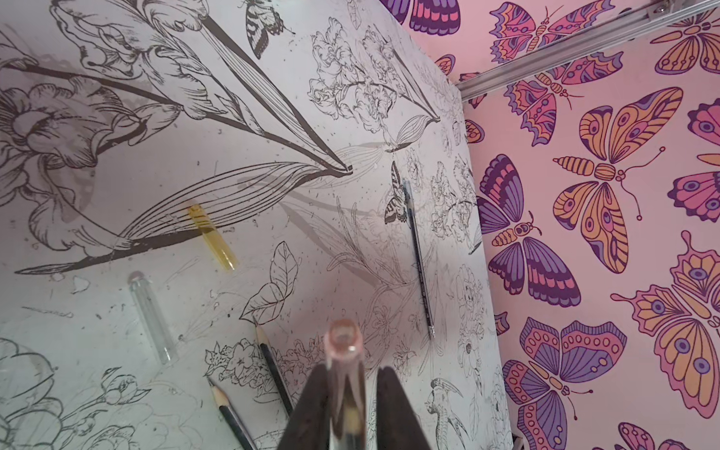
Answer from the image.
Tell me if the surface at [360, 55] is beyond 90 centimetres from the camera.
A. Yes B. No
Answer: B.
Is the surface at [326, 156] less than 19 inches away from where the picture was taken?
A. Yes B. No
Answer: A.
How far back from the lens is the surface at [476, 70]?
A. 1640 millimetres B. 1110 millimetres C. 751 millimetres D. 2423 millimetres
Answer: C.
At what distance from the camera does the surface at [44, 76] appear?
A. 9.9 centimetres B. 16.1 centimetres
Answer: B.
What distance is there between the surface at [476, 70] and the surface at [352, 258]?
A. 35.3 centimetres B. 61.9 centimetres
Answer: B.
